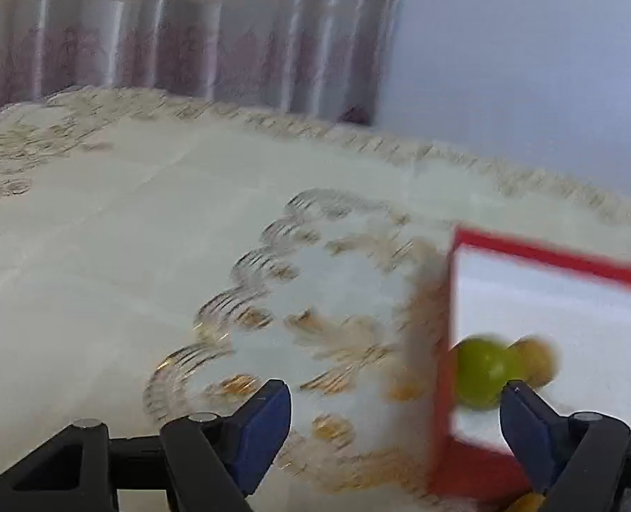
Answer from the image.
When point (548,148) and point (99,213) are compared by camera distance, the farther is point (548,148).
From the viewpoint of this photo, point (308,427) is 21.3 centimetres away.
The distance from point (407,122) to point (327,167) is 90.8 centimetres.
Of point (250,391) and point (327,167), the camera is farther from point (327,167).
Checking point (407,122) against point (487,503), the farther from the camera turns out to be point (407,122).
Point (308,427) and point (487,503) sit about 8.0 centimetres from each other.
